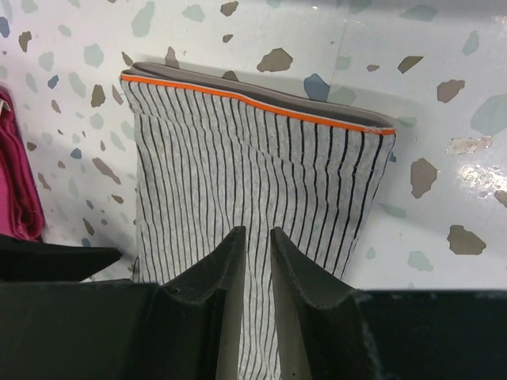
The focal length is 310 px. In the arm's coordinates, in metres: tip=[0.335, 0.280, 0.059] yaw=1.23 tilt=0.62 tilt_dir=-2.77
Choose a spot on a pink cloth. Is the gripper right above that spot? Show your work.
Pink cloth: at (21, 218)
Where the gripper would land: (287, 199)
Error right in the image ≈ -0.289 m
Error up in the image ≈ -0.074 m
Image right, in the arm's axes = (cos(yaw), sin(yaw)) = (cos(1.23), sin(1.23)) = (0.334, 0.942)
Image up, in the arm's axes = (-sin(yaw), cos(yaw)) = (-0.942, 0.334)
Move = error right × image right + error up × image up = -0.289 × (0.334, 0.942) + (-0.074) × (-0.942, 0.334) = (-0.027, -0.297) m
Goal = tip + move = (0.335, 0.280) + (-0.027, -0.297) = (0.308, -0.017) m
Distance to move = √((-0.027)² + (-0.297)²) = 0.298 m
Lined up (within 0.02 m)? 0.298 ≥ 0.02, so no
